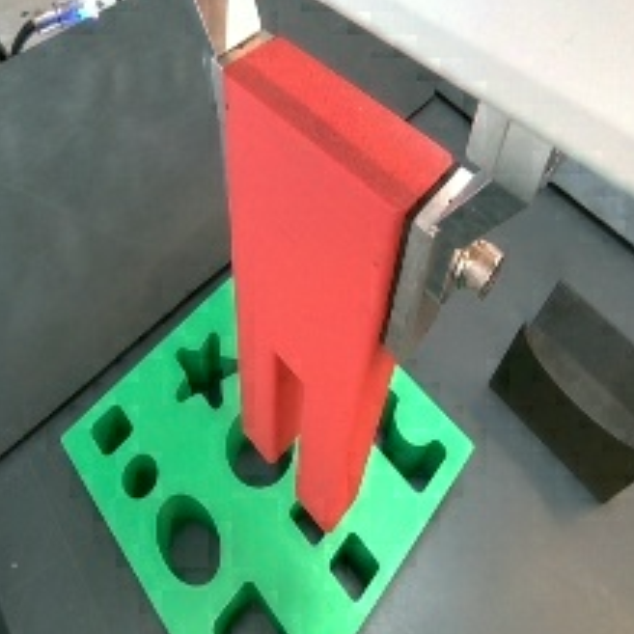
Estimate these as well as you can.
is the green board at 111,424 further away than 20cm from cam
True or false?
true
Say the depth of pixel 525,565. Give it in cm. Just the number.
36.5
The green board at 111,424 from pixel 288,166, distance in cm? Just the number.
29.9
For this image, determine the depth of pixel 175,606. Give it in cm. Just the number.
29.0
